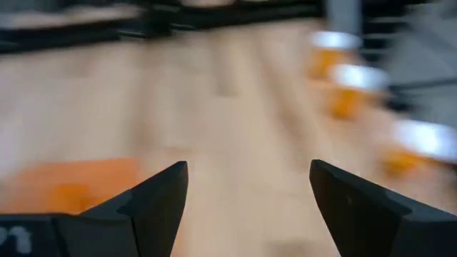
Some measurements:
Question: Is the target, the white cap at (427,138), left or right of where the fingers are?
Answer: Right.

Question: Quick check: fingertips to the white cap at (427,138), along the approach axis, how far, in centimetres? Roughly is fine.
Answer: 12 centimetres along the approach axis.

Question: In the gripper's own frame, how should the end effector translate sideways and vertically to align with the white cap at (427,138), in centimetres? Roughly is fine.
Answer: The gripper should go 19 centimetres right and 3 centimetres down.

